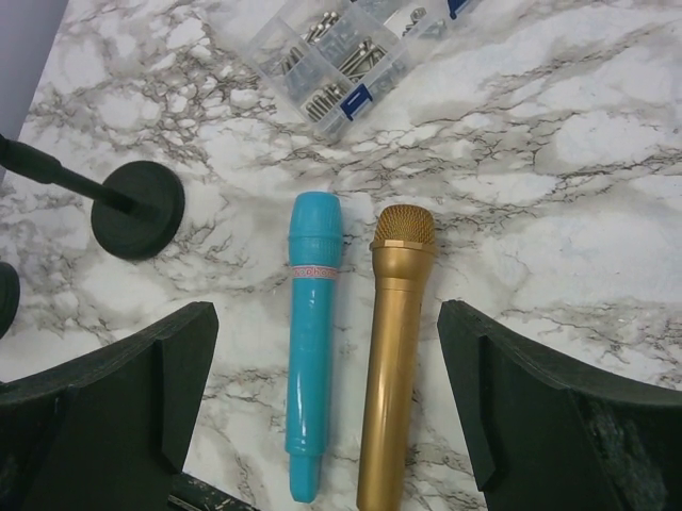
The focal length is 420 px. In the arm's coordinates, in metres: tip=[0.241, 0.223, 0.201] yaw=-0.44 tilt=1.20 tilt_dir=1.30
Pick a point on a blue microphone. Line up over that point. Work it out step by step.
Blue microphone: at (311, 341)
Going straight down, the gripper lands at: (431, 349)
Offset right in the picture ≈ -0.082 m
Offset up in the picture ≈ 0.008 m
Picture right, in the arm's axes = (cos(yaw), sin(yaw)) = (cos(-0.44), sin(-0.44)) = (0.905, -0.426)
Picture up, in the arm's axes = (-sin(yaw), cos(yaw)) = (0.426, 0.905)
Move = offset right * picture right + offset up * picture up = -0.082 * (0.905, -0.426) + 0.008 * (0.426, 0.905) = (-0.071, 0.042) m
Target = tip + move = (0.241, 0.223) + (-0.071, 0.042) = (0.170, 0.265) m
Length of the move = sqrt((-0.071)^2 + 0.042^2) = 0.082 m
Lined up to begin with (within 0.02 m)? 0.082 >= 0.02, so no
